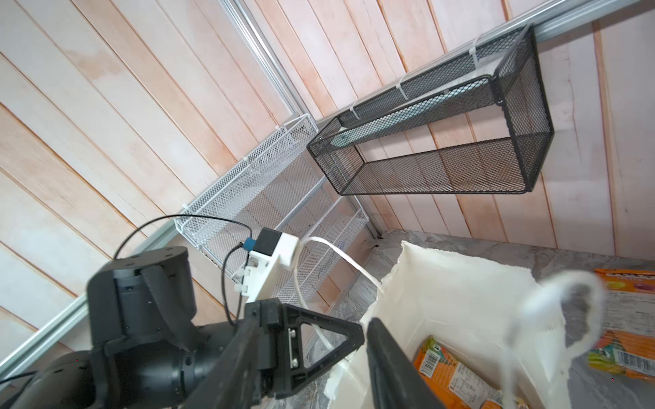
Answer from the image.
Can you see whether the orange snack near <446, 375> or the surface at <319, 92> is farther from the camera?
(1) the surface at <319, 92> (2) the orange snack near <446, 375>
1
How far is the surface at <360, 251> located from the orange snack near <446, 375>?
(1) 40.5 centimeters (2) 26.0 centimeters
1
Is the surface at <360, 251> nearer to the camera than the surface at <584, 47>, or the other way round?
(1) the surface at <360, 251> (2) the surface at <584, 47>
2
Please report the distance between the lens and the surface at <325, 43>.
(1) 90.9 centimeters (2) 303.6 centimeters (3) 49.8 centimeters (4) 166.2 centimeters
3
